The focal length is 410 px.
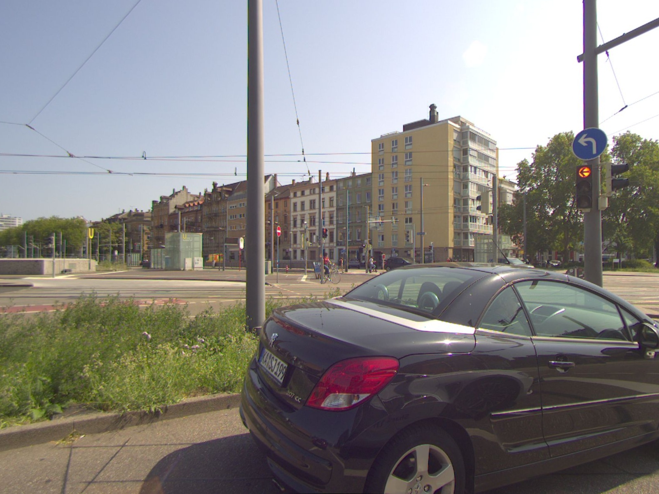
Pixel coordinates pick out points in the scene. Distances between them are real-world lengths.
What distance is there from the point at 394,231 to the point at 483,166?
63.2ft

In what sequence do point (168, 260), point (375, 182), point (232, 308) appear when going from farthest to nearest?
point (375, 182), point (168, 260), point (232, 308)

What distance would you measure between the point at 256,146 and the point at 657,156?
74010mm

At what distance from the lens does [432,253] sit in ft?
217

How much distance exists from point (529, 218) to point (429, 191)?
15.7 m

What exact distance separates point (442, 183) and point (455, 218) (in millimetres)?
6161

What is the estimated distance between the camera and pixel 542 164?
200ft

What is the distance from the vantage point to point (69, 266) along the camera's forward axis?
3972 centimetres

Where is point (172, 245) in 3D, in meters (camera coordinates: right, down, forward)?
(-18.02, -0.21, 46.99)

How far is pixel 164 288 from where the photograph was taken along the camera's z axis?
18.0 meters

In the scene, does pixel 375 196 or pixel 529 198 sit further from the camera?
pixel 375 196

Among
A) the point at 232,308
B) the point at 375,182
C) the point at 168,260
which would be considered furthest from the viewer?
the point at 375,182

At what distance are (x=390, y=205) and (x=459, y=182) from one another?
12294mm

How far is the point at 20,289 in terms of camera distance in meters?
17.6

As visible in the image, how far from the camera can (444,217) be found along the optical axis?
6477 cm

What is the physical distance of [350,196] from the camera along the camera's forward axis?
79008 mm

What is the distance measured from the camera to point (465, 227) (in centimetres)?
6694

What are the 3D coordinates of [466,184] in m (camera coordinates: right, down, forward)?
(22.94, -10.00, 67.18)

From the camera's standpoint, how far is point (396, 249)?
7108 cm

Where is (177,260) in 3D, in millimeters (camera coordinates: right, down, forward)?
(-17156, 1451, 46266)

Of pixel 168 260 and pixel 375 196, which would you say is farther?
pixel 375 196

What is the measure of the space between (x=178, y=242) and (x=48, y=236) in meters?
14.5
